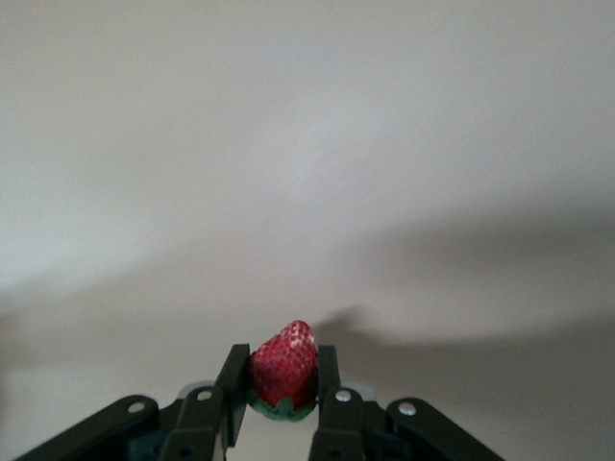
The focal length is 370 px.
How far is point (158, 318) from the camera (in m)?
0.23
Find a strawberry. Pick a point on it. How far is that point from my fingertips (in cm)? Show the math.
Where the fingertips would meet: pixel (285, 367), depth ≈ 16.4 cm
Strawberry: pixel (282, 369), depth ≈ 13.8 cm
Ahead = object depth - fingertip depth = 13.8 - 16.4 = -2.6 cm
Right of the fingertips ≈ 0.1 cm
Down from the fingertips ≈ -0.9 cm
Distance = √(ahead² + right² + down²) = √((-2.6)² + 0.1² + (-0.9)²) = 2.8 cm
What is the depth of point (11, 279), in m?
0.27
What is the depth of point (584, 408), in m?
0.15
